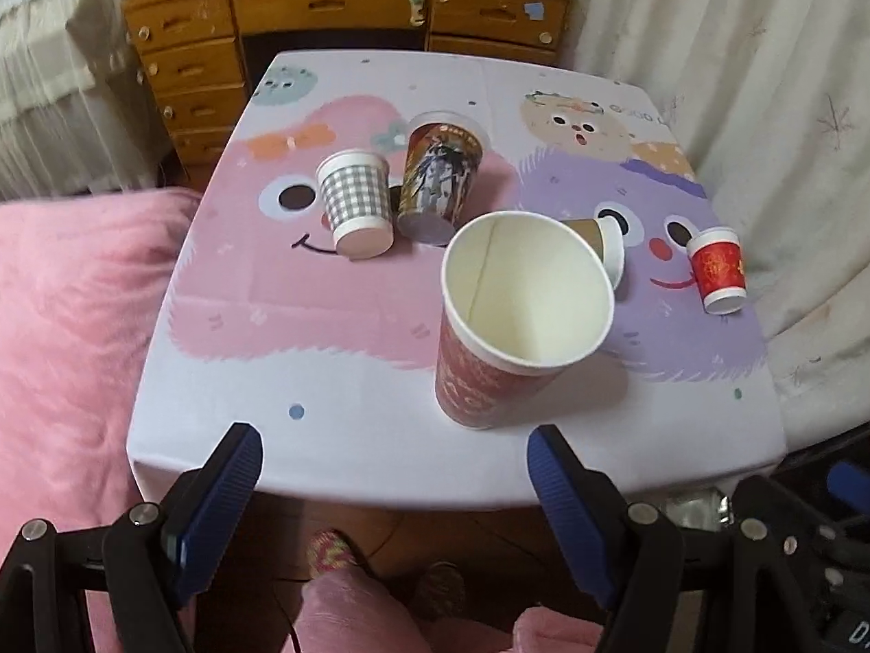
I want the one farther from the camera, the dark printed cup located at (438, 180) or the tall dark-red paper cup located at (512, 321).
The dark printed cup.
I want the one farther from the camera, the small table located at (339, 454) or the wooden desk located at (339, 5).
The wooden desk.
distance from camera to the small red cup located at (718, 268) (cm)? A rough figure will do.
About 36cm.
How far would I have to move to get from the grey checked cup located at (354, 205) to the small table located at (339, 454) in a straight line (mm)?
About 215mm.
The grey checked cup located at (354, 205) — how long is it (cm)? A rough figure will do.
About 11cm.
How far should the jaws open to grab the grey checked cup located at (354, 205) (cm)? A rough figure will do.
About 6cm.
